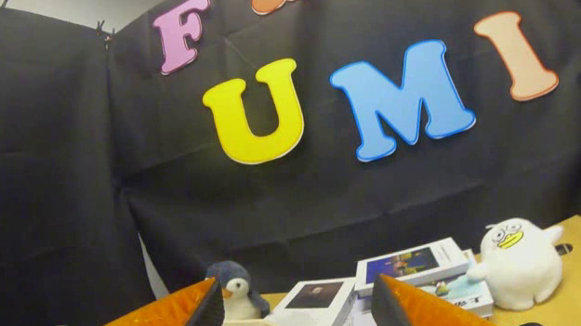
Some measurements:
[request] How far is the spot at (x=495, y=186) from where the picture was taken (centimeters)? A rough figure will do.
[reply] 72 cm
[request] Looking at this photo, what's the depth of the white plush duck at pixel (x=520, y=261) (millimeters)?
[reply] 378 mm
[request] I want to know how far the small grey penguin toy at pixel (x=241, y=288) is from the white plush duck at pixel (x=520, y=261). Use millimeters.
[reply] 553 mm
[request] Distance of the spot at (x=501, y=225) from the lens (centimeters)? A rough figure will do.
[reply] 46 cm
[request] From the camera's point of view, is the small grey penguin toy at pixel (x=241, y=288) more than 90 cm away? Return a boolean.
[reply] False
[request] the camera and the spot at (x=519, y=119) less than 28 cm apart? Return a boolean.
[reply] False
